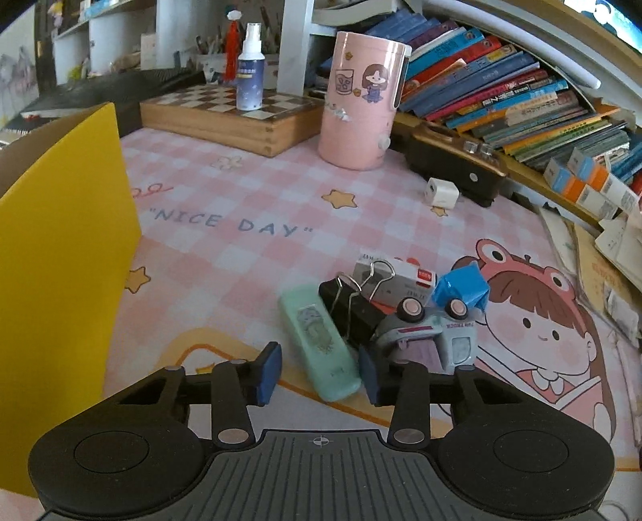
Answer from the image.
i need the depth for the spot at [136, 253]
Round it. -> 21 centimeters.
Between the spot at [515, 352] and the spot at [488, 140], which is nearer the lens? -> The spot at [515, 352].
Depth of the spot at [338, 366] from the viewer? Round it. -> 15 centimeters.
